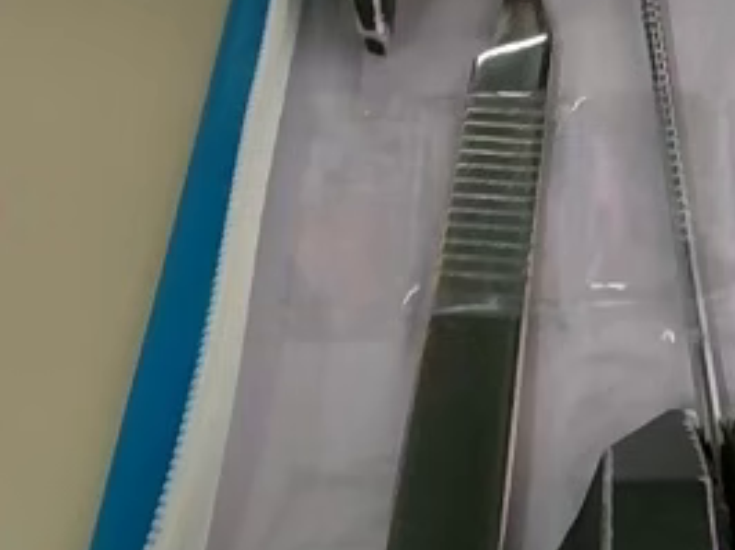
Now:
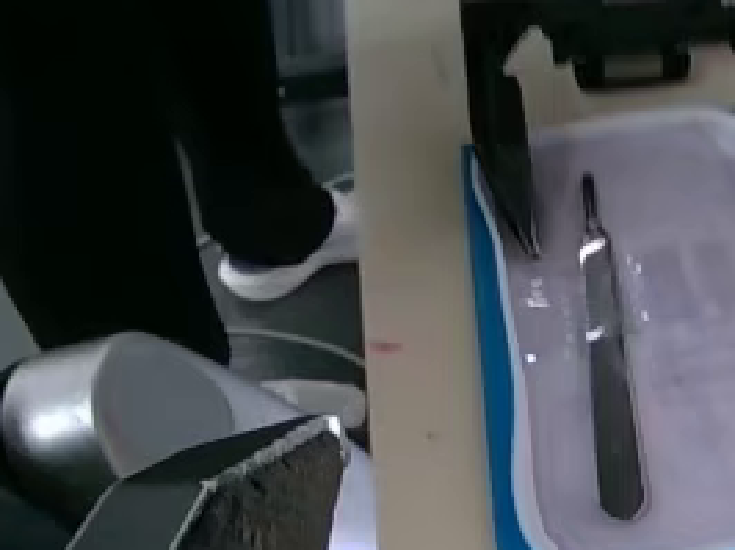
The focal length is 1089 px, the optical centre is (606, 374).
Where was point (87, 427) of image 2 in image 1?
out of view
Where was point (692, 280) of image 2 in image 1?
[728, 186]
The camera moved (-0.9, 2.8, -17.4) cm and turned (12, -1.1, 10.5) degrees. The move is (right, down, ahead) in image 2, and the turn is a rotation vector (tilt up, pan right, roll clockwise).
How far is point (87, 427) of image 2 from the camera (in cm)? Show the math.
Same point in image 1: out of view, so can't triangulate
Estimated depth: about 39.6 cm
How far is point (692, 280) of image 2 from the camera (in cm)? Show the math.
Same point in image 1: (728, 186)
Lens distortion: small
With the camera's turn undone = (728, 186) rotated by (-12, 1.1, -10.5) degrees = (732, 394)
Shift in y = 394 - 280 = 114 px
Pixels from centre = 394 - 374 = 20 px
Depth = (focal length * move down - pixels from centre * move ahead) / shift = (1089 * 2.8 - 20 * (-17.4)) / 114 = (3049.2 - (-348)) / 114 = 3397.2 / 114 = 29.8 cm
